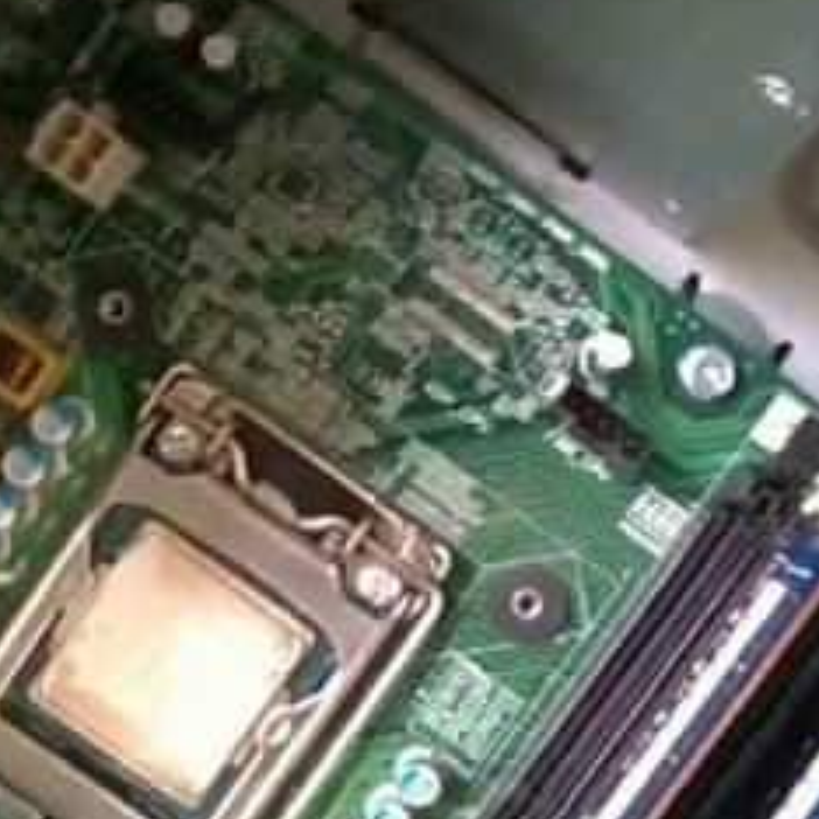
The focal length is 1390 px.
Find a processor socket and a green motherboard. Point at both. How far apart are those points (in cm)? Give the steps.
Processor socket: pixel (229, 617), depth ≈ 20.3 cm
Green motherboard: pixel (26, 267), depth ≈ 20.3 cm
Difference across the image ≈ 5.9 cm
Depth difference = 20.3 - 20.3 = 0.0 cm
Straight-line distance = √(difference across the image² + depth difference²) = √(5.9² + 0.0²) = 5.9 cm
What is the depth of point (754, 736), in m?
0.192
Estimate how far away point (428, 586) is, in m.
0.204
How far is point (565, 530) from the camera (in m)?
0.208
